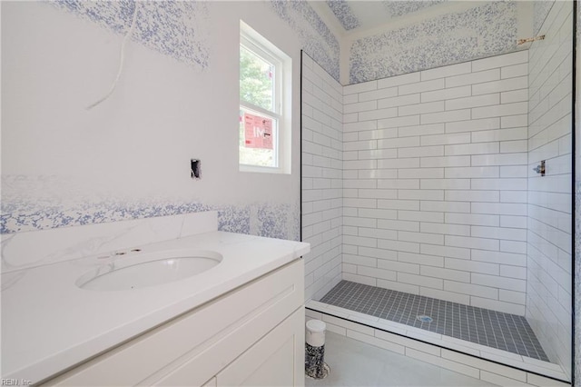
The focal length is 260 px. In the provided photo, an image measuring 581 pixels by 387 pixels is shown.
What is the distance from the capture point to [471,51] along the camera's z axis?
2.27m

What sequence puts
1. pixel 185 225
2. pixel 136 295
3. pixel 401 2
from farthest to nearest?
pixel 401 2 → pixel 185 225 → pixel 136 295

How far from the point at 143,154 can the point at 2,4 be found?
1.81 ft

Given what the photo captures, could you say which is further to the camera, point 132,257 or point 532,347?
point 532,347

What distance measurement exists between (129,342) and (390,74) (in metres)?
2.83

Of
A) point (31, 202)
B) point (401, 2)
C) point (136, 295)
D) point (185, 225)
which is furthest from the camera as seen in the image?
point (401, 2)

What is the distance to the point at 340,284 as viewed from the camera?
2707 millimetres

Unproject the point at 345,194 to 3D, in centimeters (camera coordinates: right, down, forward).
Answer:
(58, 1, 280)

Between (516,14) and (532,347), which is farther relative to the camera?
(516,14)

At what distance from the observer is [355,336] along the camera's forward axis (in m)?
1.88

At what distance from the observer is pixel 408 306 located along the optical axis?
2.23m

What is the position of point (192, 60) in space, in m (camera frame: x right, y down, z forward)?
(-0.48, -0.64, 1.28)

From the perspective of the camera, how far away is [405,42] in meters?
2.51

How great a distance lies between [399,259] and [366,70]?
192 cm

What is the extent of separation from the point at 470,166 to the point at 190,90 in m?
2.26

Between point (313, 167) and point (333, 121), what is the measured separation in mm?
625

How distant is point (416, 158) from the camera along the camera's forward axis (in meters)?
2.46

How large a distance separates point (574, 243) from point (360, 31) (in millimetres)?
2452

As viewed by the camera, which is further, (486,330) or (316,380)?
(486,330)

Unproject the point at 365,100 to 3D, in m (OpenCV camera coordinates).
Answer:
(0.76, -0.94, 2.68)

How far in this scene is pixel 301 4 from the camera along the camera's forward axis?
213 centimetres

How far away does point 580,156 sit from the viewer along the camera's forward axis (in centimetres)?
126

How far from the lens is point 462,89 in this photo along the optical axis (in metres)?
2.27
